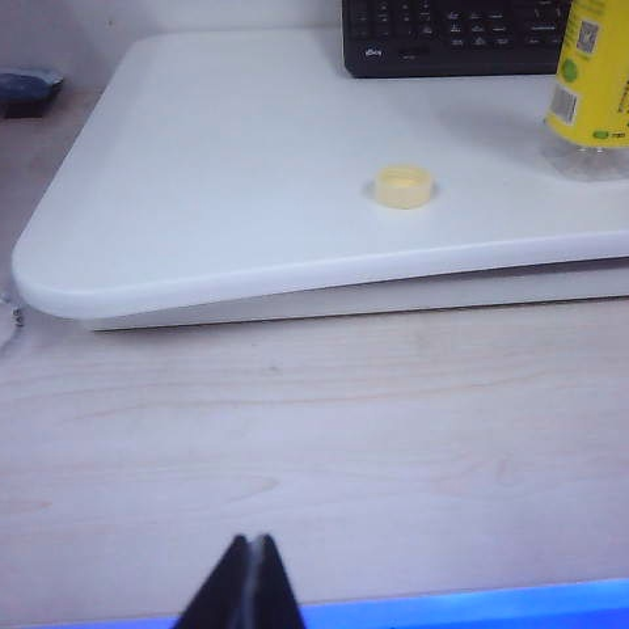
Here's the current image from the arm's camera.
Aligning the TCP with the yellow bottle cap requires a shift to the right.
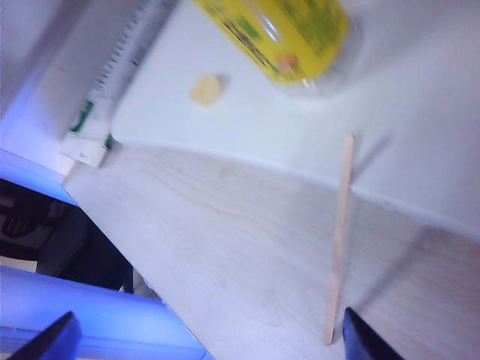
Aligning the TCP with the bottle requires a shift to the right.
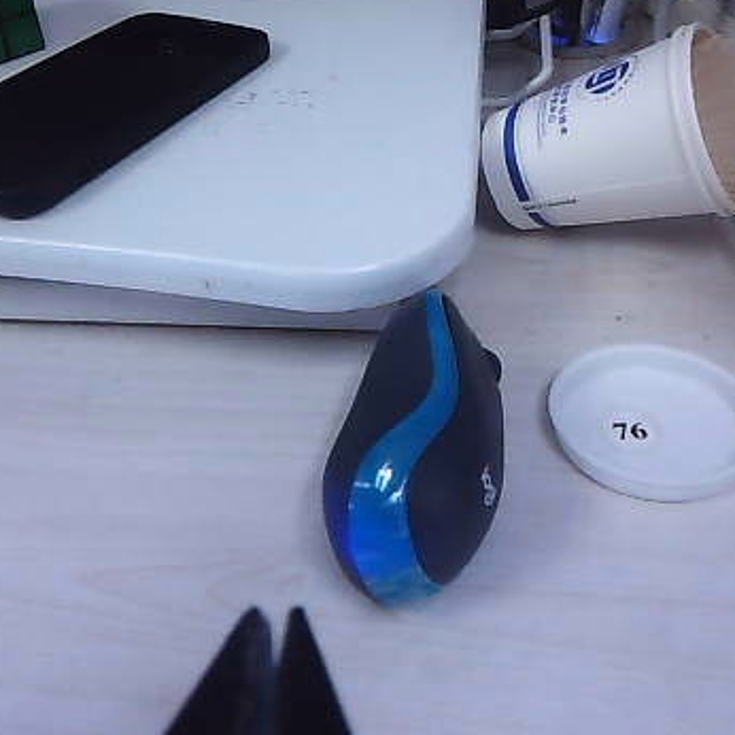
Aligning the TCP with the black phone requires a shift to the left.
